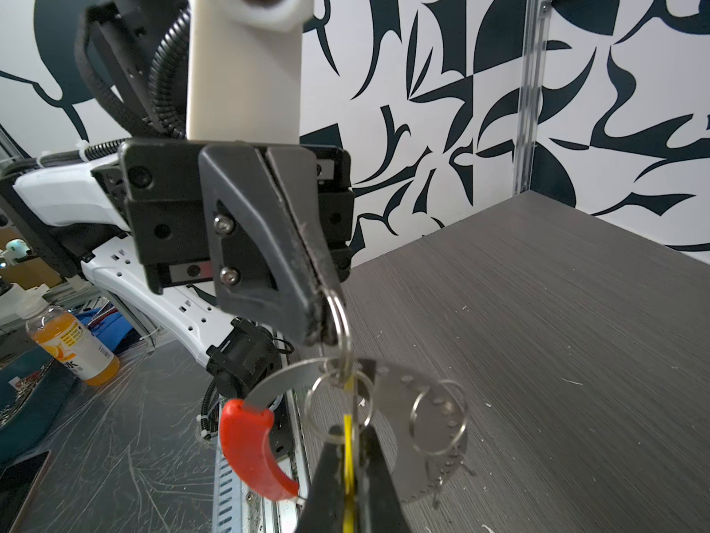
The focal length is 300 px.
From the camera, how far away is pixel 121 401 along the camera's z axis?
0.561 metres

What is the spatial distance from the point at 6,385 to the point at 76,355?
0.727ft

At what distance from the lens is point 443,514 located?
0.332 m

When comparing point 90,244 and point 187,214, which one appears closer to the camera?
point 187,214

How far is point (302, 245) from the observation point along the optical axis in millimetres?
99

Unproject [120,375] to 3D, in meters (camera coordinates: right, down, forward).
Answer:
(-0.497, 0.215, 0.619)

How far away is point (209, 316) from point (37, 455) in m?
0.432

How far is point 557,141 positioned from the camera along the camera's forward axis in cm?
72.6

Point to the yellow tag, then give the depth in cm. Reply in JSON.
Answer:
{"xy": [349, 465], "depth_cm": 7.7}

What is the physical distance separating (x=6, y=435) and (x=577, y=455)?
0.854m

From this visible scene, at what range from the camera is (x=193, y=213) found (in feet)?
0.409

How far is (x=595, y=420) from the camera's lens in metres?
0.369

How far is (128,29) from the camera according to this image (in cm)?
15.5

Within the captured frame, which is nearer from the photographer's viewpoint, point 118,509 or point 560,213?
point 118,509

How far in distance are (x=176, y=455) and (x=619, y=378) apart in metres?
0.643

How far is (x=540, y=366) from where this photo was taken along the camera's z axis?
0.436 m

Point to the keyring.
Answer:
[372, 405]

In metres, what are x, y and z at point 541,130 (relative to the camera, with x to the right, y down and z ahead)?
(0.464, -0.318, 0.755)

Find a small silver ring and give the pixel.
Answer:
(344, 323)

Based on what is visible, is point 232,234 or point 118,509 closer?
point 232,234
